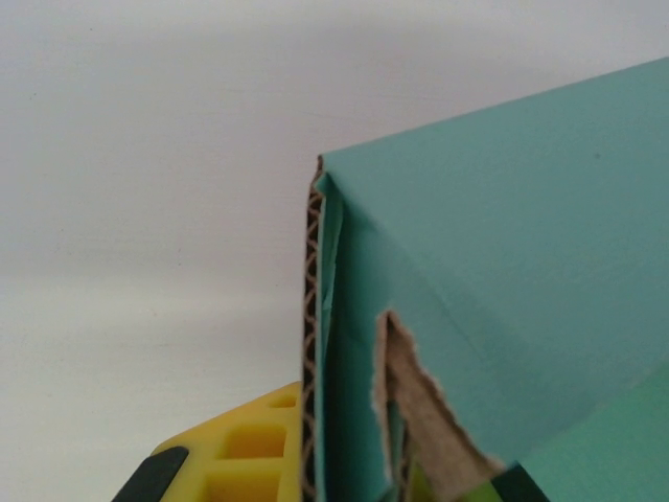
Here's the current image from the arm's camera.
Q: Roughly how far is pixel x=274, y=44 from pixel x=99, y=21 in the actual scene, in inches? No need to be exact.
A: 4
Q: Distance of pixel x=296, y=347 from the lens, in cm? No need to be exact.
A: 24
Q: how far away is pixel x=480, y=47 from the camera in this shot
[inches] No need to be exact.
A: 13
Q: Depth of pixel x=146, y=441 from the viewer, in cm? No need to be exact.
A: 21
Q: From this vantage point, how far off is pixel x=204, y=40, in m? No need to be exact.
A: 0.27
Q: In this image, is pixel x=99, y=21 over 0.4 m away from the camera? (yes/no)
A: no
